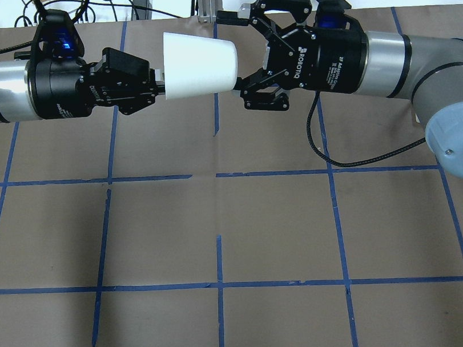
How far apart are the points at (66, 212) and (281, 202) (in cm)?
46.6
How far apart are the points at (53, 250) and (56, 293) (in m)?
0.091
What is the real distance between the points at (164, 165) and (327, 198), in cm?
36.4
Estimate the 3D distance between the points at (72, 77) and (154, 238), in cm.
43.6
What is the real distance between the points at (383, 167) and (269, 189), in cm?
25.6
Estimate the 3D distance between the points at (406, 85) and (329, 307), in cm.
45.8
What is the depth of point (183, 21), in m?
1.079
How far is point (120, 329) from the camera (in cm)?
76.5
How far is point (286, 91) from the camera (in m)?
0.518
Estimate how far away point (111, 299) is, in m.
0.784
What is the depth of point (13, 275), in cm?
81.5
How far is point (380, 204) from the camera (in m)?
0.835
